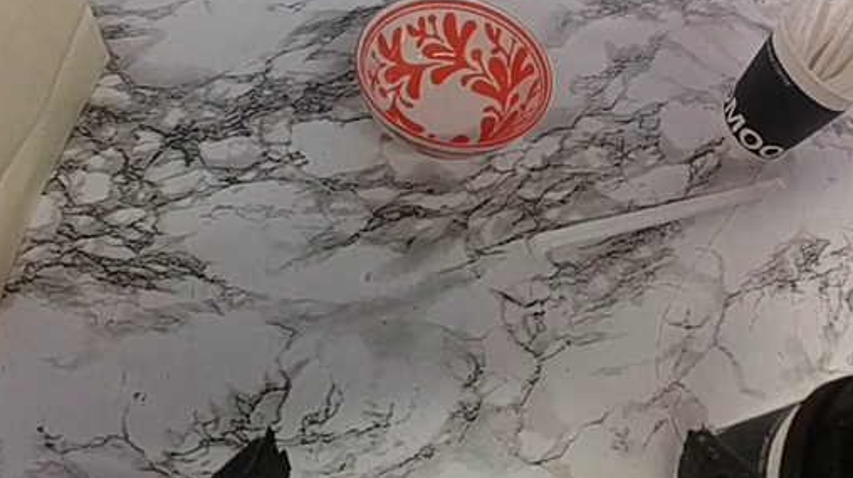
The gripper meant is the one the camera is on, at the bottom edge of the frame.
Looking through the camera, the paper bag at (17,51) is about 21.9 cm away.
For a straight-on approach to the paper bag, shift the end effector 23.6 cm to the left and 5.4 cm up.
